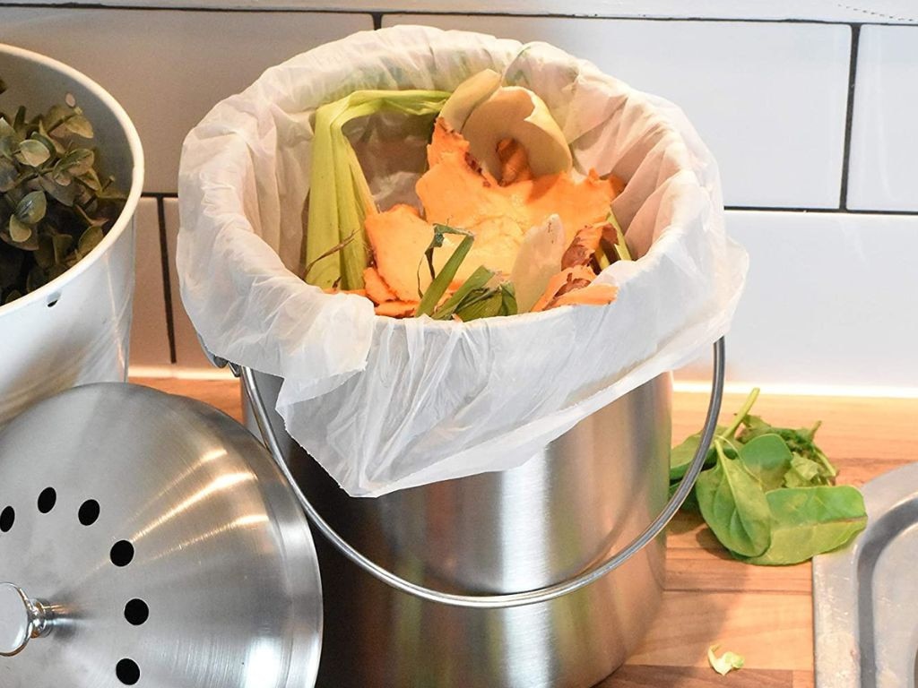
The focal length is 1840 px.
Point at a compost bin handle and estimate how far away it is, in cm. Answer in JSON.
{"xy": [524, 595], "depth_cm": 80.0}
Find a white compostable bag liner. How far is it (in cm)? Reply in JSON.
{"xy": [424, 361], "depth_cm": 72.8}
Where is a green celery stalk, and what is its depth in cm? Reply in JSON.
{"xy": [348, 184], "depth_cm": 85.9}
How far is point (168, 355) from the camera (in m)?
1.042
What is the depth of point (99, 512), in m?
0.758
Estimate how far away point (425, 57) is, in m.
0.880
